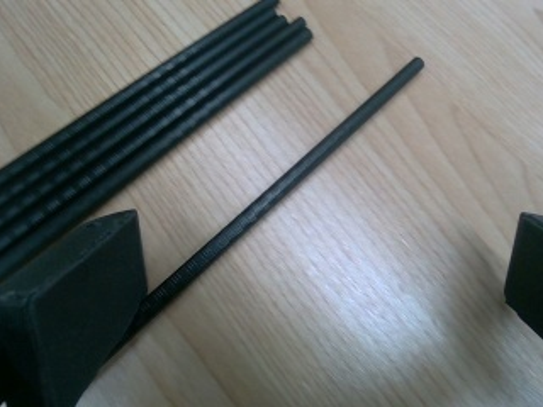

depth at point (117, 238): 7.4 centimetres
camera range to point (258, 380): 8.9 centimetres
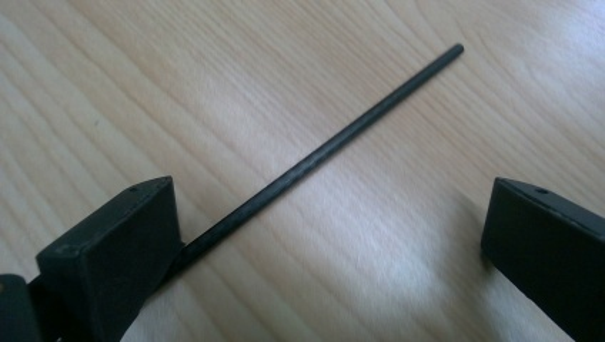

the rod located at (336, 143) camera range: 10.5 centimetres
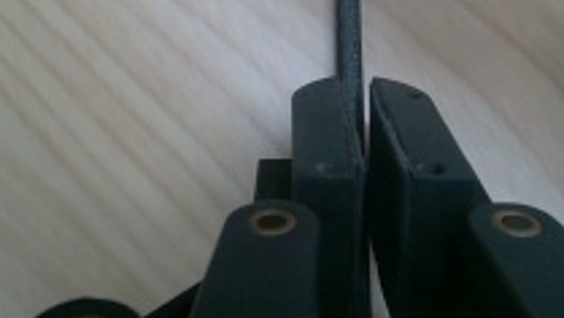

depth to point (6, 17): 11.8 centimetres
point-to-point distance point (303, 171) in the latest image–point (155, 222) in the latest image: 4.6 centimetres
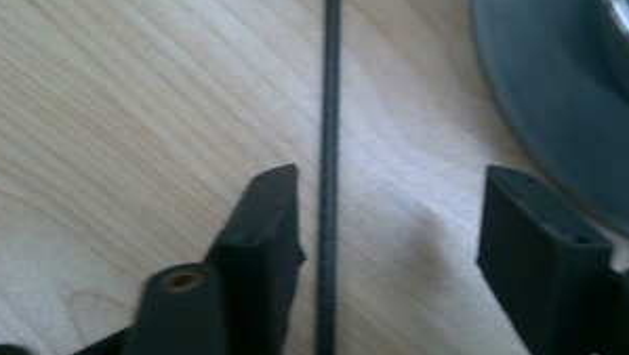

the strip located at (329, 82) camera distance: 13.8 centimetres
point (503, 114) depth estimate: 13.4 centimetres
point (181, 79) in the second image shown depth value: 11.6 centimetres
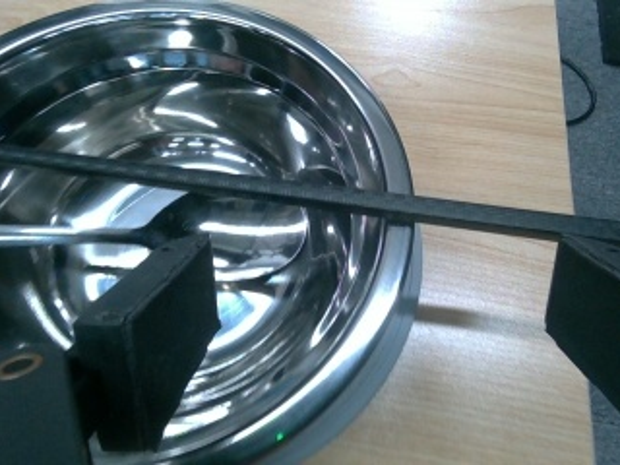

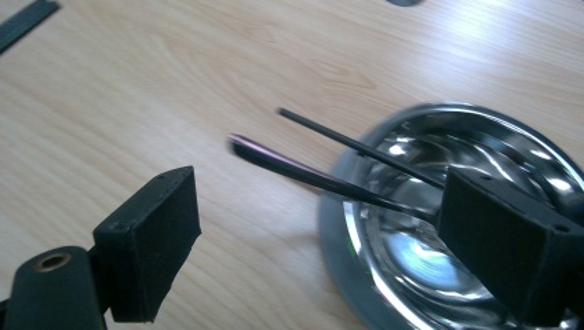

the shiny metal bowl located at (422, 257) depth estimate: 18.3 centimetres
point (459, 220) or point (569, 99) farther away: Point (569, 99)
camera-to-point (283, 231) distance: 19.4 centimetres
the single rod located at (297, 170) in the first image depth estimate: 10.6 centimetres
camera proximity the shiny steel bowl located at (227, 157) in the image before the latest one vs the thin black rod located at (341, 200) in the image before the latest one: The thin black rod
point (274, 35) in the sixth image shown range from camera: 27.3 centimetres
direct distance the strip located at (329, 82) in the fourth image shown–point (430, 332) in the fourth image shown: 7.8 centimetres
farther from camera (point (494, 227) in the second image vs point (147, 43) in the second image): Point (147, 43) in the second image
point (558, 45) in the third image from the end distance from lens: 13.6 centimetres
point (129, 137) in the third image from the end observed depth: 13.7 centimetres
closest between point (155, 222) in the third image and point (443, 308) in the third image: Point (443, 308) in the third image
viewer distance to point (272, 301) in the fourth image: 7.4 centimetres
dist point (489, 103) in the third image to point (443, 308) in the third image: 5.2 centimetres
